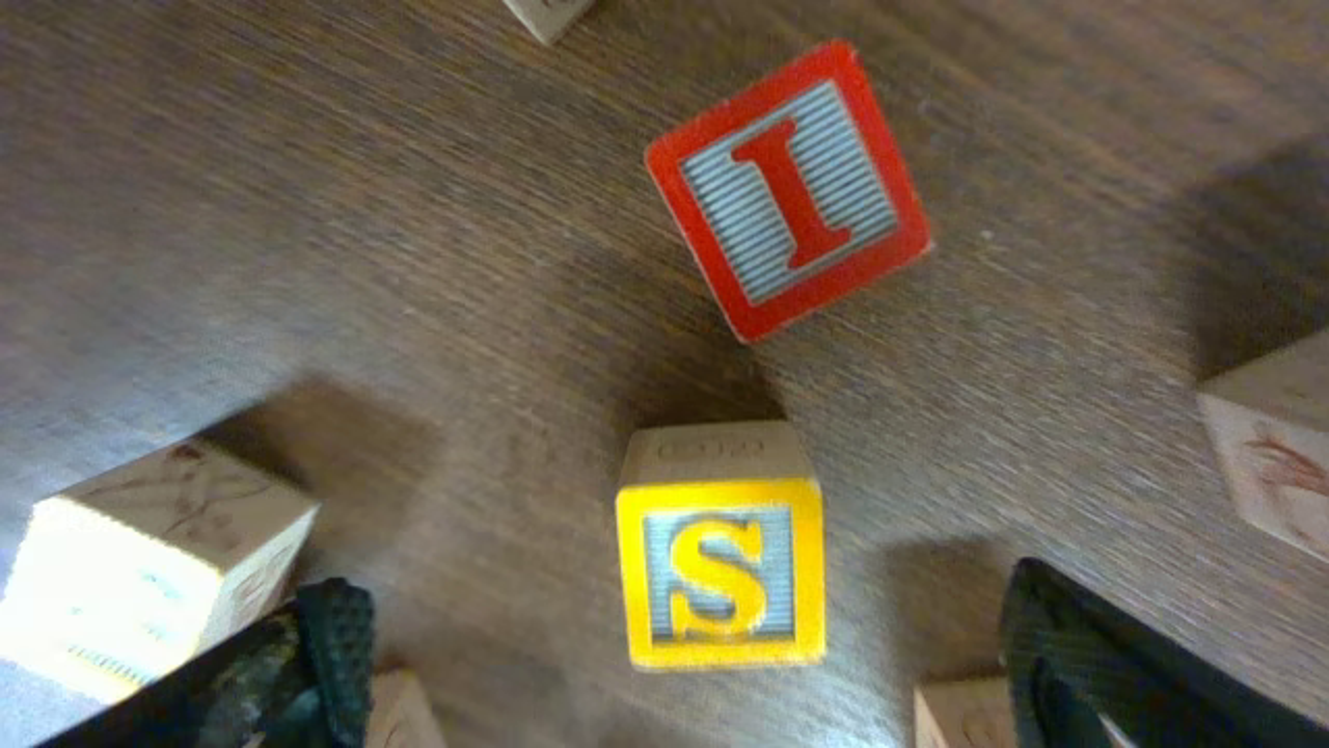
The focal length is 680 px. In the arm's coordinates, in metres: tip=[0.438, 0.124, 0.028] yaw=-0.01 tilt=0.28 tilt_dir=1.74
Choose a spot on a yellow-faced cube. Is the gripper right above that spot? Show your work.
Yellow-faced cube: at (717, 491)
Spot straight below the gripper: (662, 584)
Gap right in the picture ≈ 0.009 m
Gap up in the picture ≈ 0.015 m
Picture right, in the arm's axes = (cos(yaw), sin(yaw)) = (cos(-0.01), sin(-0.01)) = (1.000, -0.010)
Picture up, in the arm's axes = (-sin(yaw), cos(yaw)) = (0.010, 1.000)
Move = gap right · picture right + gap up · picture up = 0.009 · (1.000, -0.010) + 0.015 · (0.010, 1.000) = (0.009, 0.015) m
Goal = tip + move = (0.438, 0.124) + (0.009, 0.015) = (0.447, 0.139) m
Length of the move = √(0.009² + 0.015²) = 0.017 m
Lined up (within 0.02 m)? 0.017 < 0.02, so yes
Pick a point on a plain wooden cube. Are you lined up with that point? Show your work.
Plain wooden cube: at (158, 547)
Spot straight below the gripper: (662, 584)
Gap right in the picture ≈ -0.080 m
Gap up in the picture ≈ 0.003 m
Picture right, in the arm's axes = (cos(yaw), sin(yaw)) = (cos(-0.01), sin(-0.01)) = (1.000, -0.010)
Picture up, in the arm's axes = (-sin(yaw), cos(yaw)) = (0.010, 1.000)
Move = gap right · picture right + gap up · picture up = -0.080 · (1.000, -0.010) + 0.003 · (0.010, 1.000) = (-0.080, 0.004) m
Goal = tip + move = (0.438, 0.124) + (-0.080, 0.004) = (0.358, 0.128) m
Length of the move = √((-0.080)² + 0.004²) = 0.080 m
Lined up (within 0.02 m)? 0.080 ≥ 0.02, so no
